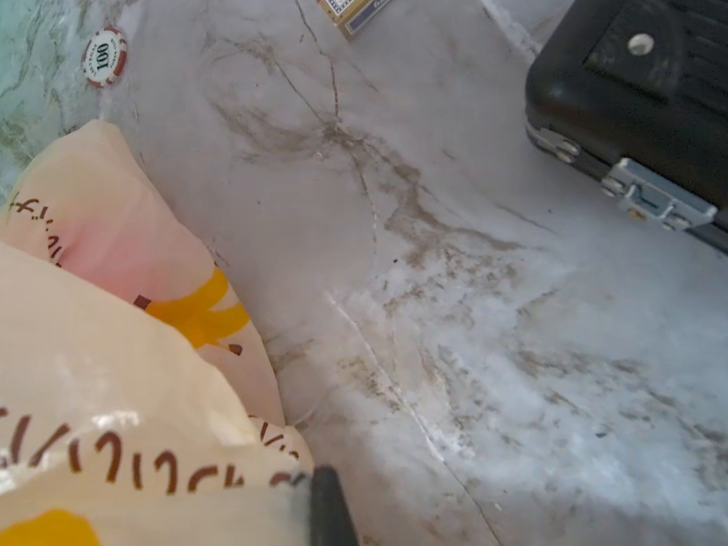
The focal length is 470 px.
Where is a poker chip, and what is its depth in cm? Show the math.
Location: (108, 48)
Endpoints: (104, 28), (104, 86)
Size in pixels = 86 - 28 = 58 px
True size ≈ 4.0 cm
Distance from the camera = focal length * true size / size in pixels = 470 * 4.0 / 58 = 32.4 cm
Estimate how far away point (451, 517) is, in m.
0.201
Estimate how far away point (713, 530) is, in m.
0.163
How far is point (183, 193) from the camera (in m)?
0.287
